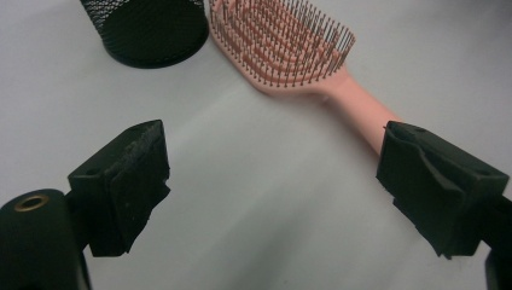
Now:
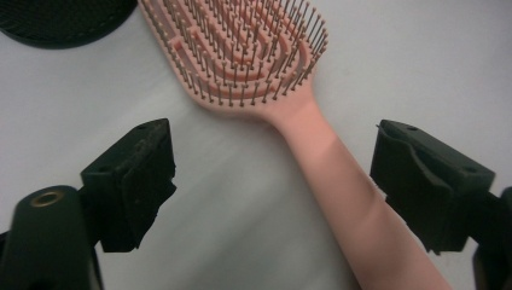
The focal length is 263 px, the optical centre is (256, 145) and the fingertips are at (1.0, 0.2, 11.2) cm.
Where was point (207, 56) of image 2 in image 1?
[266, 60]
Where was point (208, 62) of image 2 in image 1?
[268, 65]
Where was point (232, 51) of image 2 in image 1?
[284, 56]
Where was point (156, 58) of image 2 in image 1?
[227, 68]
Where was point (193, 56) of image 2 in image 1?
[257, 61]
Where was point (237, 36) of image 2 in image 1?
[286, 47]
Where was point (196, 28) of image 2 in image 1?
[255, 45]
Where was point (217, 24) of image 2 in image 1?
[271, 41]
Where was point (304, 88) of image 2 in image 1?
[342, 70]
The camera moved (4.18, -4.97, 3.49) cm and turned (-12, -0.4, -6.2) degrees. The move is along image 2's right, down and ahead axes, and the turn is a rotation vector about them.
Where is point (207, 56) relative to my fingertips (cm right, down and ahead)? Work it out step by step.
Same point in image 1: (266, 60)
Lens distortion: small
Without the rotation = (266, 60) rotated by (12, 0.4, 6.2) degrees = (282, -4)
Disparity in x = 282 - 207 = 75 px
Pixels from centre = 282 - 256 = 26 px
Depth = (focal length * move right - pixels from centre * move ahead) / disparity = (263 * 4.18 - 26 * 3.49) / 75 = (1099.34 - 90.74) / 75 = 1008.6 / 75 = 13.4 cm
Right of the camera = (x - centre x) * depth / focal length = (207 - 256) * 13.4 / 263 = -2.5 cm
Down from the camera = (y - centre y) * depth / focal length = (56 - 145) * 13.4 / 263 = -4.5 cm
From the fingertips = (right, down, depth) - fingertips = (-2.5, -4.5, 13.4) - (1.0, 0.2, 11.2) = (-3.5, -4.7, 2.2) cm
Between the fingers? no
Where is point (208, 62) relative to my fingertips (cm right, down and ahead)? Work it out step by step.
Same point in image 1: (268, 65)
Lens distortion: small
Without the rotation = (268, 65) rotated by (12, 0.4, 6.2) degrees = (284, 2)
Disparity in x = 284 - 208 = 76 px
Pixels from centre = 284 - 256 = 28 px
Depth = (focal length * move right - pixels from centre * move ahead) / disparity = (263 * 4.18 - 28 * 3.49) / 76 = (1099.34 - 97.72) / 76 = 1001.62 / 76 = 13.2 cm
Right of the camera = (x - centre x) * depth / focal length = (208 - 256) * 13.2 / 263 = -2.4 cm
Down from the camera = (y - centre y) * depth / focal length = (62 - 145) * 13.2 / 263 = -4.2 cm
From the fingertips = (right, down, depth) - fingertips = (-2.4, -4.2, 13.2) - (1.0, 0.2, 11.2) = (-3.4, -4.4, 2.0) cm
Between the fingers? no
